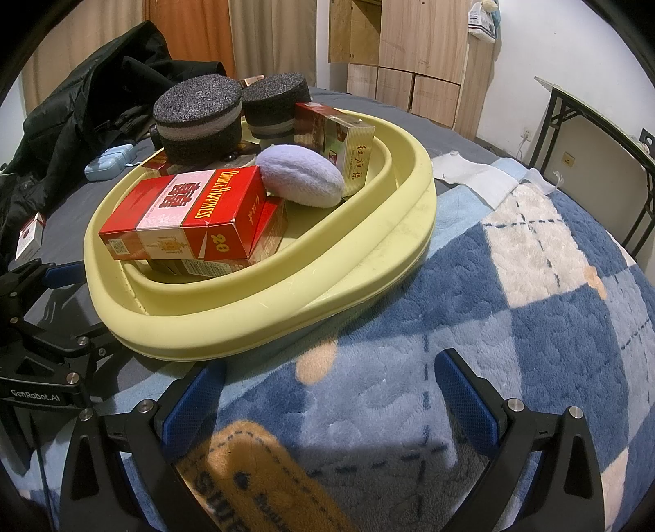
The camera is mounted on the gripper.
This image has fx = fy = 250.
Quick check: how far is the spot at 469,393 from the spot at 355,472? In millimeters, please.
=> Approximately 51 millimeters.
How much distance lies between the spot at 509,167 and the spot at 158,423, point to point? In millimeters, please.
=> I get 308 millimeters.
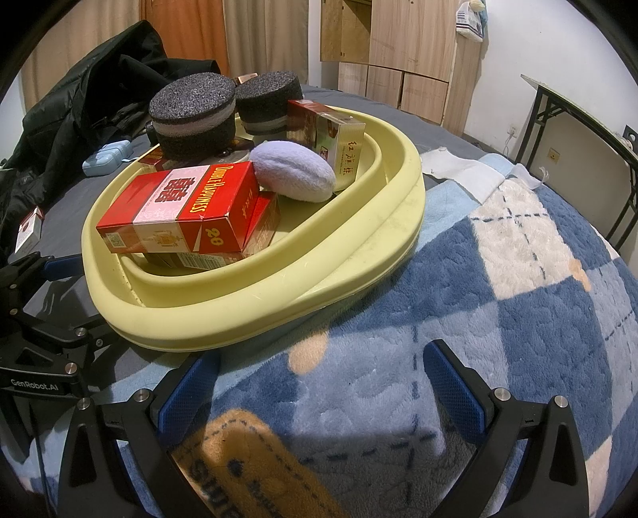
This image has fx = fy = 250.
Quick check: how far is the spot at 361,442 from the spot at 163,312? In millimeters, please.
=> Approximately 91 millimeters.
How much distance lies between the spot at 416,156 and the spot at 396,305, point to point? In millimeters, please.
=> I get 103 millimeters.
